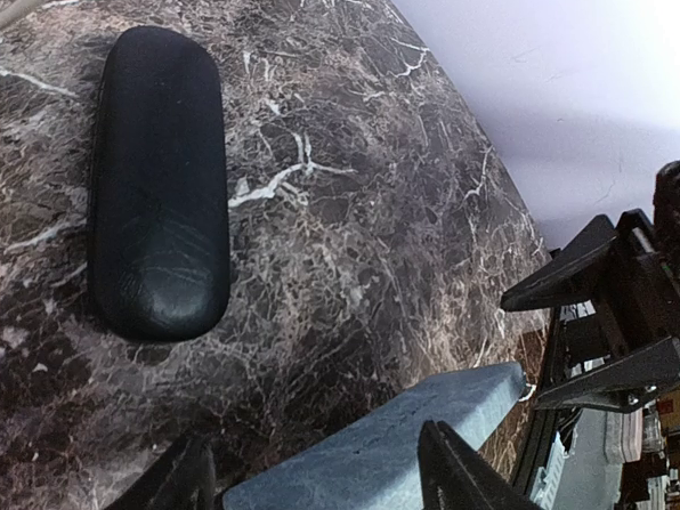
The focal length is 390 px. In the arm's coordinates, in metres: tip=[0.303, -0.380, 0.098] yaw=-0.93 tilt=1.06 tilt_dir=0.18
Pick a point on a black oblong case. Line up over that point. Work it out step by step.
Black oblong case: pixel (156, 216)
Where the gripper would land: (196, 434)
Offset right in the image ≈ -0.039 m
Offset up in the image ≈ 0.078 m
Image right, in the arm's axes = (cos(yaw), sin(yaw)) = (cos(-0.93), sin(-0.93)) = (0.598, -0.802)
Image up, in the arm's axes = (-sin(yaw), cos(yaw)) = (0.802, 0.598)
Move = offset right × image right + offset up × image up = -0.039 × (0.598, -0.802) + 0.078 × (0.802, 0.598) = (0.039, 0.078) m
New position = tip + move = (0.303, -0.380) + (0.039, 0.078) = (0.342, -0.302) m
Distance to move = √(0.039² + 0.078²) = 0.087 m
Lined up before moving (within 0.02 m)? 0.087 ≥ 0.02, so no
